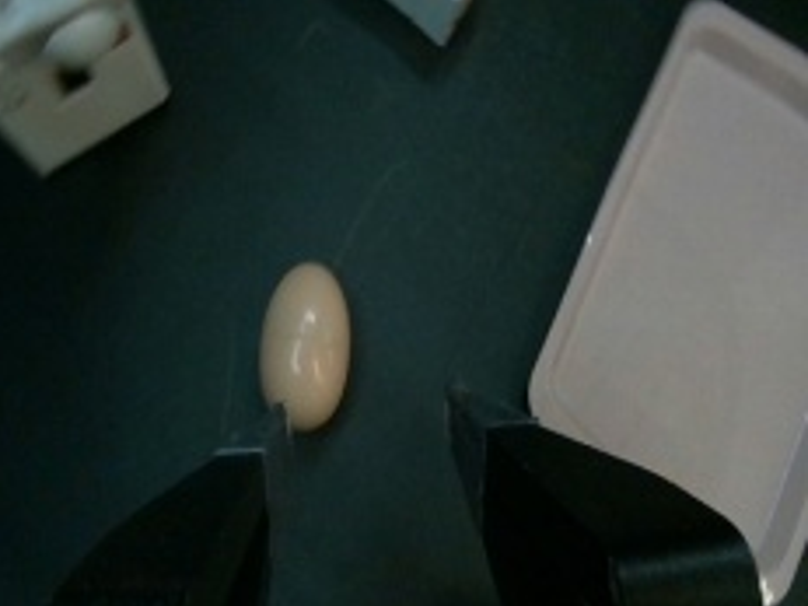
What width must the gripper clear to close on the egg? The real-world width of the egg is close to 42 millimetres.
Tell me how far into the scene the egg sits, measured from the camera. The egg is at a depth of 244 millimetres.
